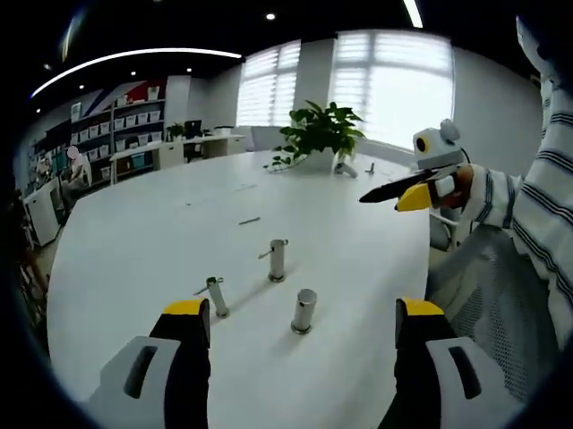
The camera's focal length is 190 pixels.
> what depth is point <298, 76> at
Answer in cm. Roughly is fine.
244 centimetres
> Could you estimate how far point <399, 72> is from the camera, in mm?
1617 millimetres
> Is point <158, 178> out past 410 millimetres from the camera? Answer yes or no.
yes
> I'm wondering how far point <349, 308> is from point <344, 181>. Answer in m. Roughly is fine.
0.63 metres
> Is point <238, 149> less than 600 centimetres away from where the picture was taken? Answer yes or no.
yes
